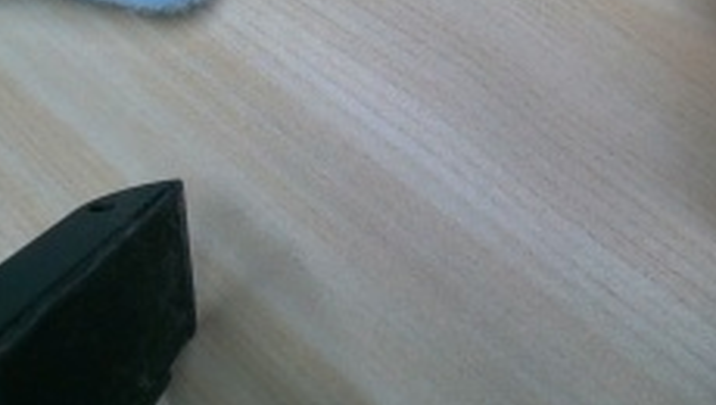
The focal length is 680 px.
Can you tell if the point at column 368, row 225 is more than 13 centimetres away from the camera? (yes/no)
No.
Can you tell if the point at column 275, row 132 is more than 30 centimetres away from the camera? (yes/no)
No.
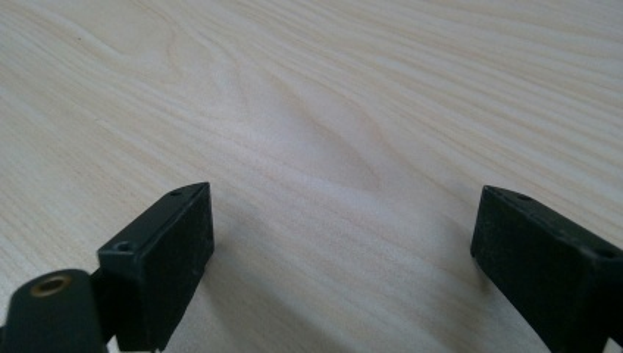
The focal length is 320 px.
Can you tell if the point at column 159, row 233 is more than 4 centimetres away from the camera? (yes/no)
Yes.
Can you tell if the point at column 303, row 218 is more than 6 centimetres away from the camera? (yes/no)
Yes.
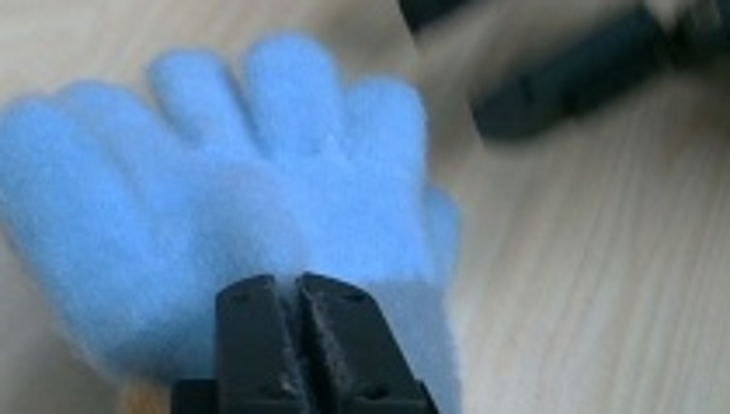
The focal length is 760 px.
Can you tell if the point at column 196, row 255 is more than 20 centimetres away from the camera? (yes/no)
No.
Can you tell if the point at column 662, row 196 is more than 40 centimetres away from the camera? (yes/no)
No.
